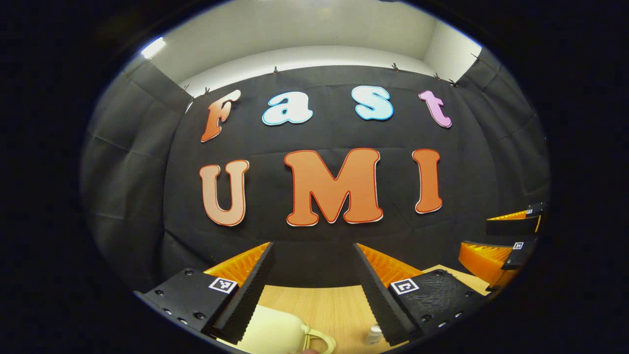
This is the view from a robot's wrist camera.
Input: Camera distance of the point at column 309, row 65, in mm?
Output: 813
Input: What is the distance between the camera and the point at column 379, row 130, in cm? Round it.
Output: 64
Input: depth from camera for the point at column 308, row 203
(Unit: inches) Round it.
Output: 24
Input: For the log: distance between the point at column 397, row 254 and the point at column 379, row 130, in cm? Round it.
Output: 64
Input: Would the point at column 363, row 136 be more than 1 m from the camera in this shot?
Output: no
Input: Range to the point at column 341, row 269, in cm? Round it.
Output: 58
